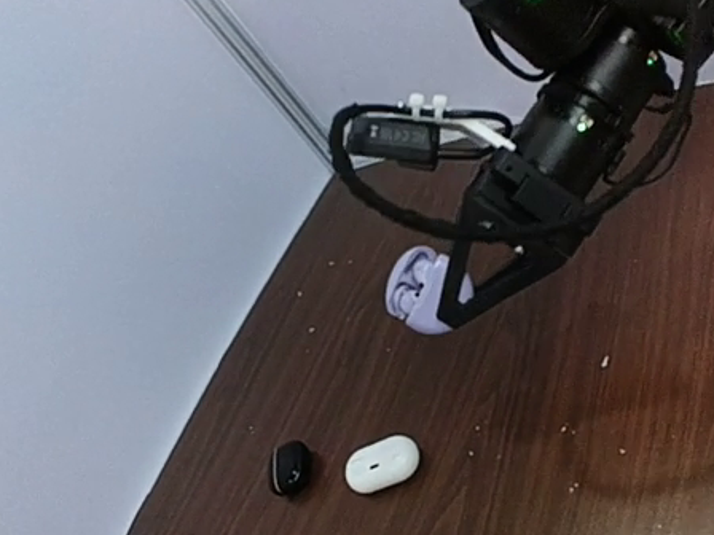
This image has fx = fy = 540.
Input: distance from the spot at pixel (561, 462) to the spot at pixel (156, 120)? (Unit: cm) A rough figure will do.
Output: 68 centimetres
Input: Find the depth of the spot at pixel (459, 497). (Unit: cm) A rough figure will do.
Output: 37 centimetres
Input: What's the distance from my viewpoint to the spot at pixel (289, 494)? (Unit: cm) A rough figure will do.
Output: 46 centimetres
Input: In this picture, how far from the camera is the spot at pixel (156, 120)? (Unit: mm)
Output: 725 millimetres
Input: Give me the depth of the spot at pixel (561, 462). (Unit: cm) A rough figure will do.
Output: 34 centimetres
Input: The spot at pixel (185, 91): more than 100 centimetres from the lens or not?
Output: Nope
